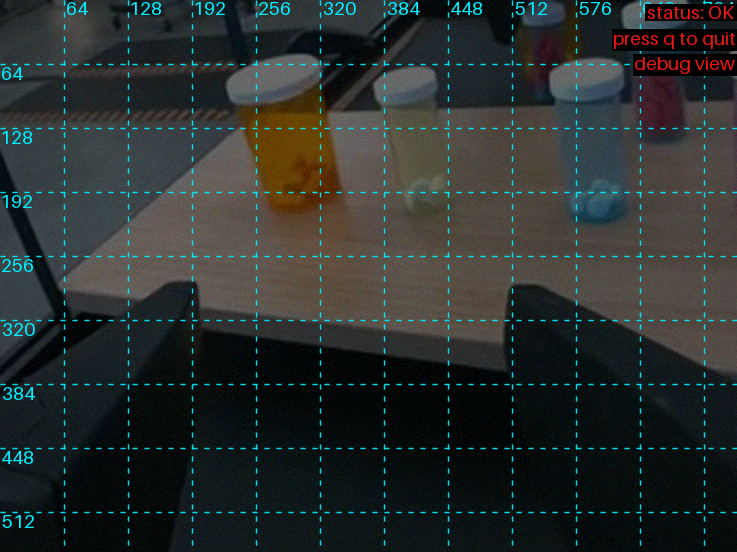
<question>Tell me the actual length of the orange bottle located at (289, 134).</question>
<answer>About 0.076 meters, I think.</answer>
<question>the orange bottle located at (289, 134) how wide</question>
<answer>Around 0.041 meters across.</answer>
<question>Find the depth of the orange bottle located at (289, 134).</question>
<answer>Looks like 0.382 meters.</answer>
